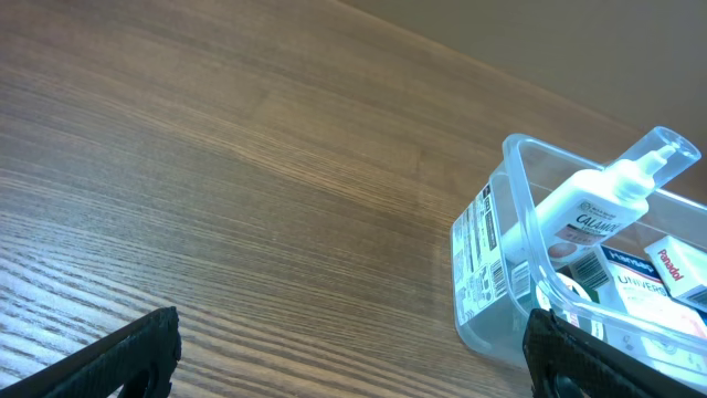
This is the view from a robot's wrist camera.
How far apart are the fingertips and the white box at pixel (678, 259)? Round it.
around 31 centimetres

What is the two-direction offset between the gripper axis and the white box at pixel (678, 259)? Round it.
25 centimetres to the right and 9 centimetres down

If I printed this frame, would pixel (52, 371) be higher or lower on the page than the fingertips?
lower

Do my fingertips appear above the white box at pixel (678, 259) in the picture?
no

